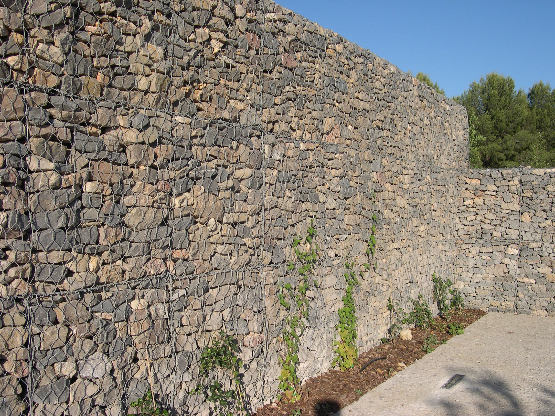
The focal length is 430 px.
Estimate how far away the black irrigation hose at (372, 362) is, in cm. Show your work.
Edge pixels: (358, 371), (386, 356)
Real span ≈ 39.0 cm
Apparent span = √((386 - 358)² + (371 - 356)²) = 32 px
Depth = focal length × real span / apparent span = 430 × 39.0 / 32 = 524.1 cm
